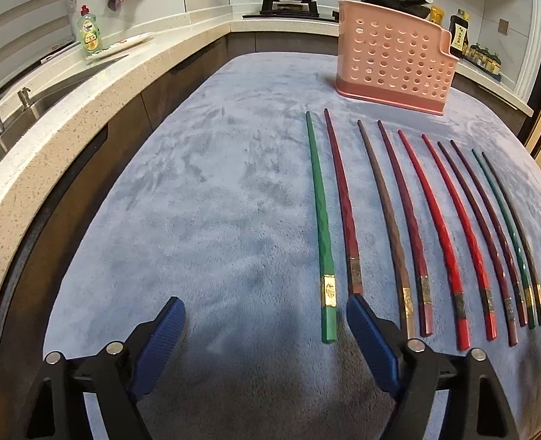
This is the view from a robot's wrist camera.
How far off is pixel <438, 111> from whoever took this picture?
Around 29.0 centimeters.
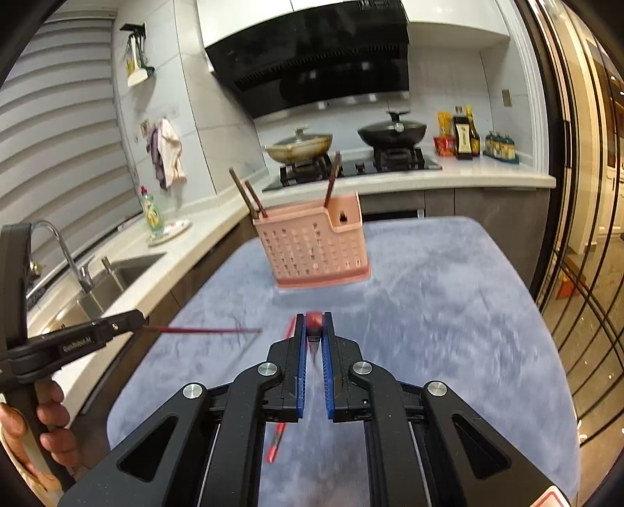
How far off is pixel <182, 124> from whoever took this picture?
Around 78.4 centimeters.
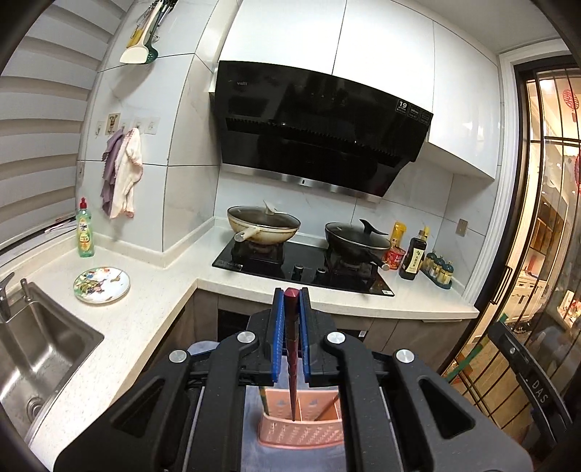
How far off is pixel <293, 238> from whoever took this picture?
Around 125.7 centimeters.
